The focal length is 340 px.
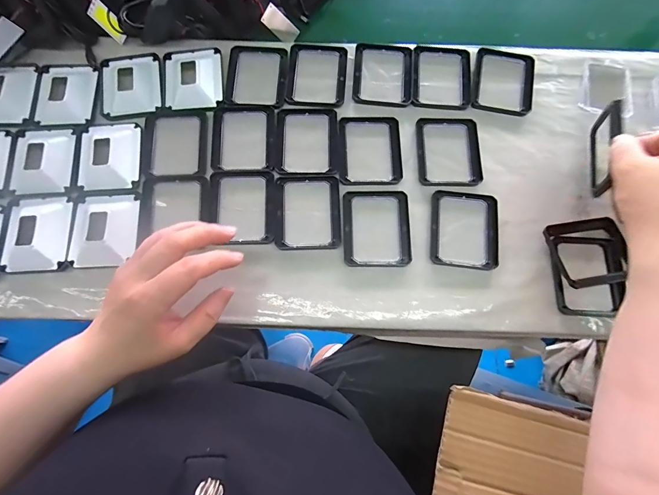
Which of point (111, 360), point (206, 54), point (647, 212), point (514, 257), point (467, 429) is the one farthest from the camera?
point (206, 54)

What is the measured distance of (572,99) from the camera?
1.318 feet

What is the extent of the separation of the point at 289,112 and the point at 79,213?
245 millimetres

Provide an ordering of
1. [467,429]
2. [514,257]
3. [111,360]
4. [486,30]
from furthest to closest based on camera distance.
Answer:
1. [486,30]
2. [514,257]
3. [467,429]
4. [111,360]

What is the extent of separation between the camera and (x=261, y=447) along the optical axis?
217mm

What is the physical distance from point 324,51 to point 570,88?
296mm

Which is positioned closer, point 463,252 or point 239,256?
point 239,256

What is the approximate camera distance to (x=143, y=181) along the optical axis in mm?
352

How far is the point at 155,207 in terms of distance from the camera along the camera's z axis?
343 mm

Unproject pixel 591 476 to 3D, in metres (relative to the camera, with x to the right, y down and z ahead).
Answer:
(0.193, 0.169, 0.251)

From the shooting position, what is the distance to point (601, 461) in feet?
0.808

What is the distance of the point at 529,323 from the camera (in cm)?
33.7

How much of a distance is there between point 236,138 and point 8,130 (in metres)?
0.250

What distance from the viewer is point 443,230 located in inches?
14.02

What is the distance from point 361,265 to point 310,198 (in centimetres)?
8.9

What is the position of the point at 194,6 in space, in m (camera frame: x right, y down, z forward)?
(-0.159, -0.283, 0.393)

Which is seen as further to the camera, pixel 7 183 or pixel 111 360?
pixel 7 183

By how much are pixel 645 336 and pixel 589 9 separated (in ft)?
1.524

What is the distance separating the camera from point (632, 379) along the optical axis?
0.244 meters

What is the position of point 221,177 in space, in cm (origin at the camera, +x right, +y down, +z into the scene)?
(-11.7, -7.5, 35.9)

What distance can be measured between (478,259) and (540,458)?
19.1 centimetres

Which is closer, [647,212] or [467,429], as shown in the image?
[647,212]

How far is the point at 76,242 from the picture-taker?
321 mm
